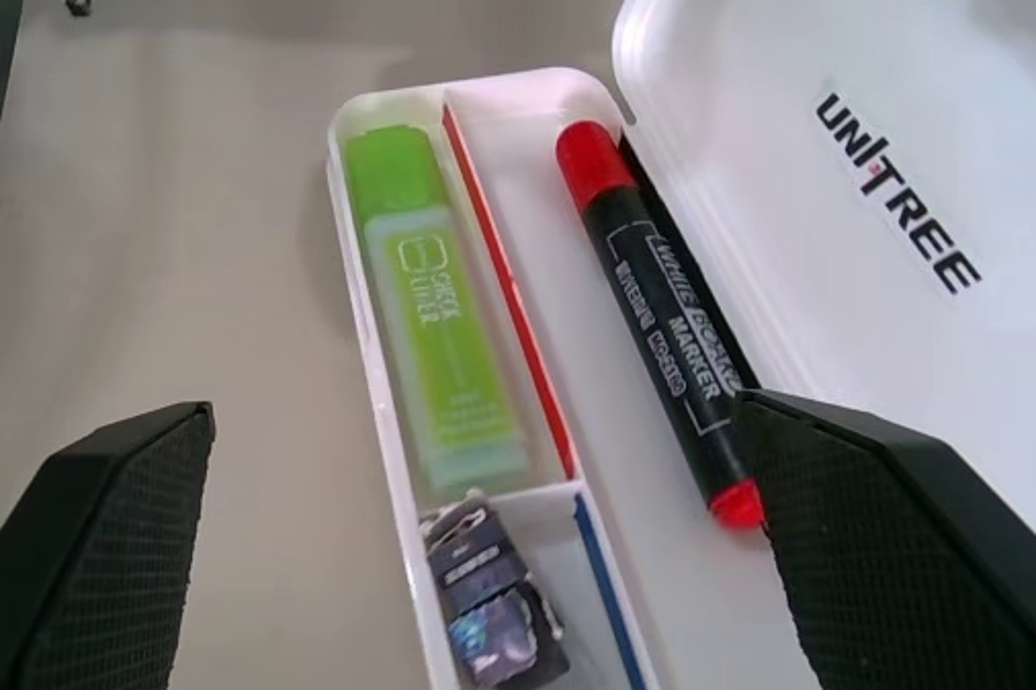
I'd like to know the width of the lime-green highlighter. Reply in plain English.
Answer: roughly 0.9 inches
